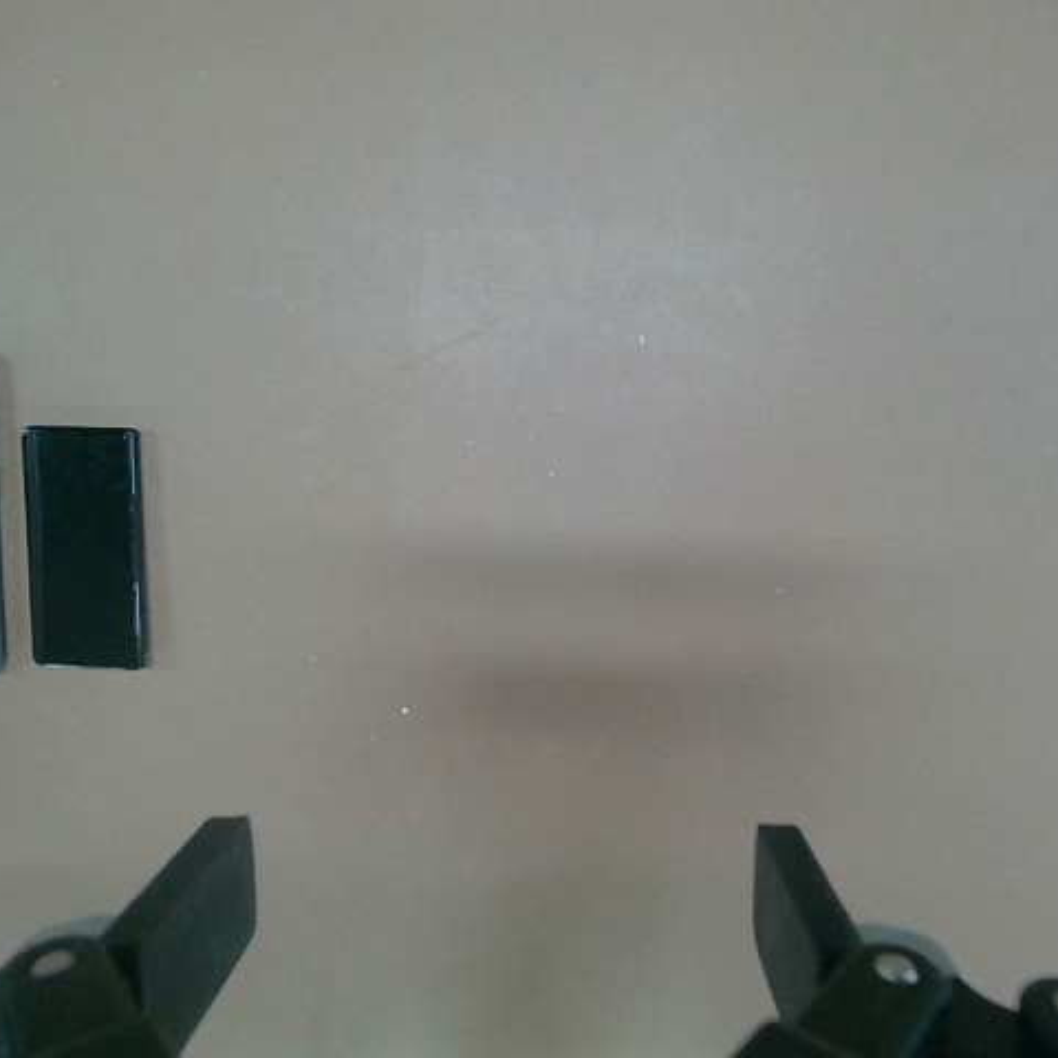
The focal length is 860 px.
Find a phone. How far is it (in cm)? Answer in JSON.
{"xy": [82, 468], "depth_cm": 54.1}
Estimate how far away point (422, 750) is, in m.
0.572
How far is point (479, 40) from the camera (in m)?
0.504
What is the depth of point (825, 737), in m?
0.564
